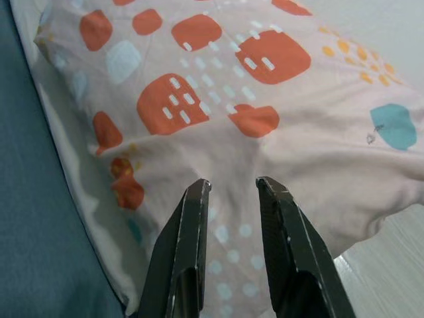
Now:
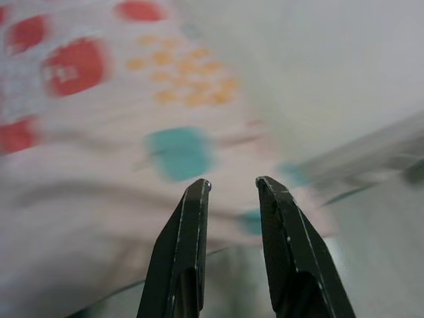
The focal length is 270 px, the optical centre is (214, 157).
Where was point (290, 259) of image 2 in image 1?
on the gripper
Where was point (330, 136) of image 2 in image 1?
out of view
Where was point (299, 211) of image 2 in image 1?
on the gripper
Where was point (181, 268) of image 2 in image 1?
on the gripper
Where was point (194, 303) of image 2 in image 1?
on the gripper
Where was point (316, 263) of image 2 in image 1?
on the gripper
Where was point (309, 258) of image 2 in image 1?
on the gripper
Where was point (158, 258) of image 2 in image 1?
on the gripper
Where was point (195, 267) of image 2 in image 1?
on the gripper
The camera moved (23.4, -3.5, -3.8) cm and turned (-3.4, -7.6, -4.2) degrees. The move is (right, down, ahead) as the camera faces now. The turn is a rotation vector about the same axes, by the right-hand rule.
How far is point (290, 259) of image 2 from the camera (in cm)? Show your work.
Same point in image 1: it moves with the camera, so can't triangulate
Estimated depth ≈ 7.0 cm
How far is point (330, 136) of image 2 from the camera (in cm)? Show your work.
Same point in image 1: out of view, so can't triangulate
Estimated depth ≈ 39.7 cm
